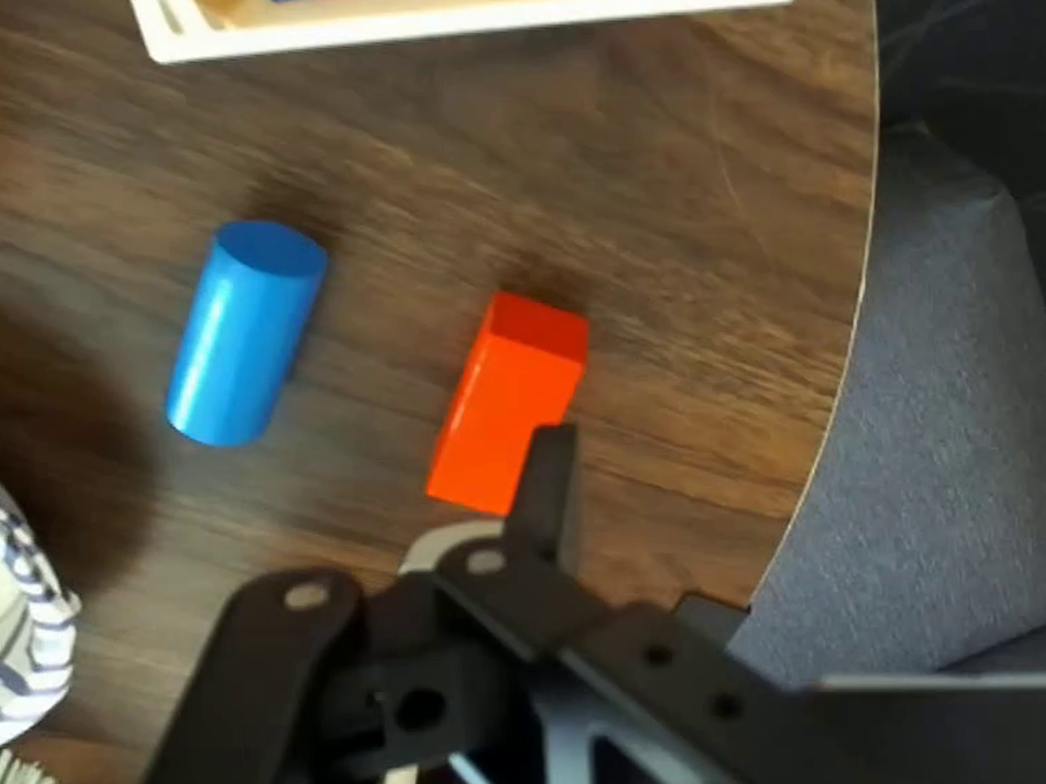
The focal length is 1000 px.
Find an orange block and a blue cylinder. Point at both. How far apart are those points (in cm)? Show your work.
Orange block: pixel (529, 348), depth ~ 28.0 cm
Blue cylinder: pixel (268, 259), depth ~ 27.0 cm
Offset across the image ~ 7.3 cm
Depth offset = 28.0 - 27.0 = 1.0 cm
Straight-line distance = sqrt(offset across the image**2 + depth offset**2) = sqrt(7.3**2 + 1.0**2) = 7.4 cm
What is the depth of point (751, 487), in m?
0.348
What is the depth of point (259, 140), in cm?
27.7
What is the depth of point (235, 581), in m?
0.352
